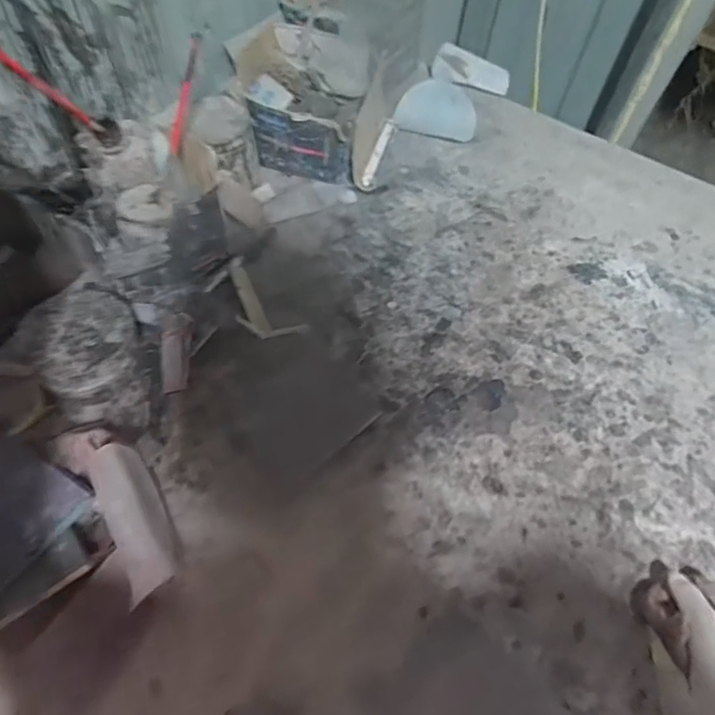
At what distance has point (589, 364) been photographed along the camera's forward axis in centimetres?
58.6

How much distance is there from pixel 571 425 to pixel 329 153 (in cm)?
41.8

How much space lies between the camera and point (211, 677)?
430 millimetres

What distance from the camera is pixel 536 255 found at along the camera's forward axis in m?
0.664

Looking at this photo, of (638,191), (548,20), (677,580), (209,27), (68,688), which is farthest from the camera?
(548,20)

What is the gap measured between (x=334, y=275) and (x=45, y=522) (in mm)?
377

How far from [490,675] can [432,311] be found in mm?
358

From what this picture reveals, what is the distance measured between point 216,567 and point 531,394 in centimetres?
34.8

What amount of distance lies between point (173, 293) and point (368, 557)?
36.1 centimetres

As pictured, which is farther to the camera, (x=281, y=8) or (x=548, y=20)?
(x=548, y=20)

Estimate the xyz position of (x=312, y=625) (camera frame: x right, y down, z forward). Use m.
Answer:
(-0.037, 0.222, 0.448)

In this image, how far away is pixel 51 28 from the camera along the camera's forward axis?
1.619 feet

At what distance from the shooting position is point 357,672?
16.95 inches

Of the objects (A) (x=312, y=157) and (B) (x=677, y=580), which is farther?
(A) (x=312, y=157)

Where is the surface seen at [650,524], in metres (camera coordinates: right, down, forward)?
(0.272, 0.155, 0.502)

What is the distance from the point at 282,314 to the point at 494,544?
321 millimetres

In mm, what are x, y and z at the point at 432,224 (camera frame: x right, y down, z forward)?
(94, -167, 678)

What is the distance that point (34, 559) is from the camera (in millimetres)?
428

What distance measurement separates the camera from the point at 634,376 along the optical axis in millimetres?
580

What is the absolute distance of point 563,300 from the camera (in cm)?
63.2

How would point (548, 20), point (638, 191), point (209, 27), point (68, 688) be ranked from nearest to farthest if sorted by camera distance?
point (68, 688), point (209, 27), point (638, 191), point (548, 20)

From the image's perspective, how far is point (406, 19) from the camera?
0.707 metres

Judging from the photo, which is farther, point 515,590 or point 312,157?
point 312,157
